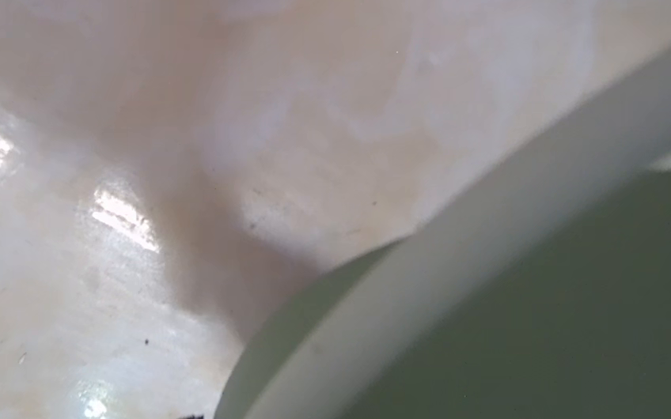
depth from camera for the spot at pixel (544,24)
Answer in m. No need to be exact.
Approximately 0.09m.
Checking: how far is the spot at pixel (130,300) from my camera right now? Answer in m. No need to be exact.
Approximately 0.10m.
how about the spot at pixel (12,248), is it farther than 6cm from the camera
Yes.
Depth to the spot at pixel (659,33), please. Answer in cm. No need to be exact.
Approximately 10cm.
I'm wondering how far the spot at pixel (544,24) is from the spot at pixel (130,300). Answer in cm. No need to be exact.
Approximately 9cm.
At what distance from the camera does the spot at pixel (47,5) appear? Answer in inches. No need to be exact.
Approximately 3in.
